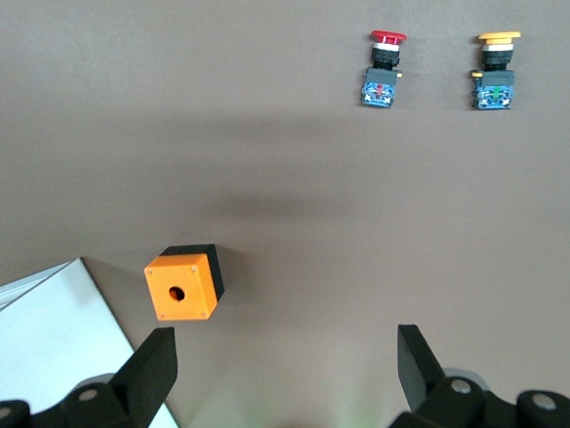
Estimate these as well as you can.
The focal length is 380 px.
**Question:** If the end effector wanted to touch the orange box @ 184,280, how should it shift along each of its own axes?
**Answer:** left 144 mm / down 82 mm / forward 300 mm

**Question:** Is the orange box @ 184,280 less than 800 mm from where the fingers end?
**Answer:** yes

